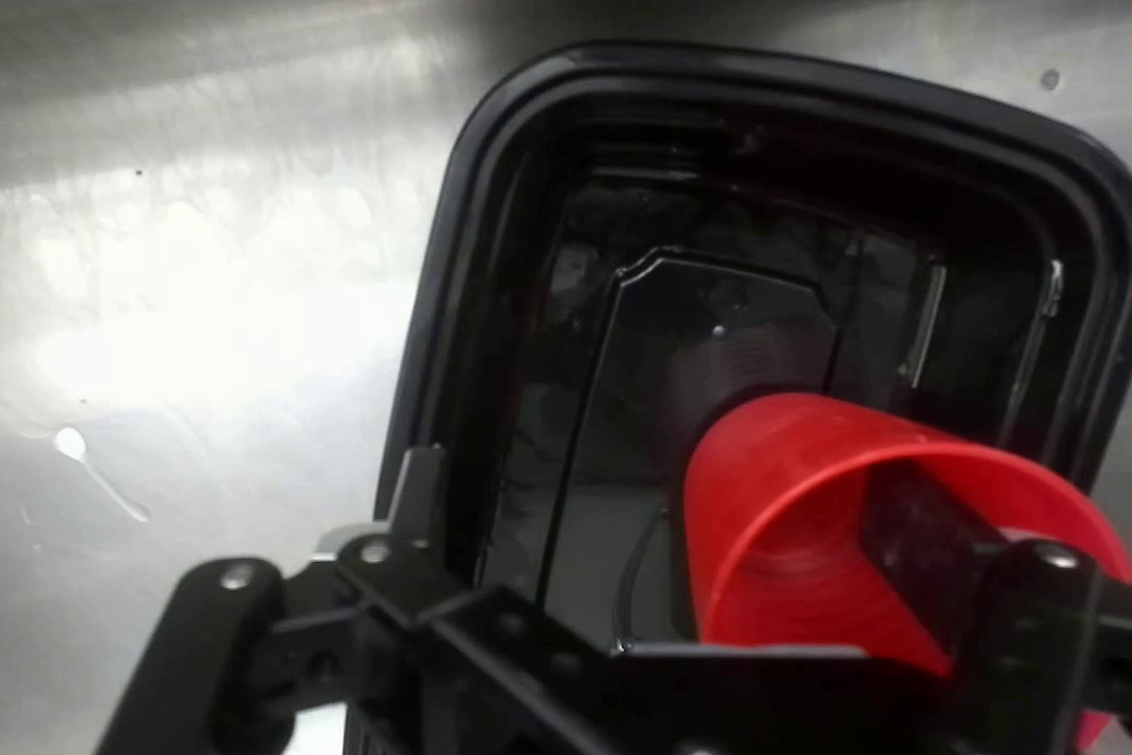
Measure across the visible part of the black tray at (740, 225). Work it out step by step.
Actual size ≈ 15.7 cm
Opposite edges: (419, 288), (1107, 439)
Size in the image = √((1107 − 419)² + (439 − 288)²) = 704 px
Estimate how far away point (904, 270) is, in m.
0.20
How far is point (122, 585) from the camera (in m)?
0.26
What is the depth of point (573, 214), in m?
0.21
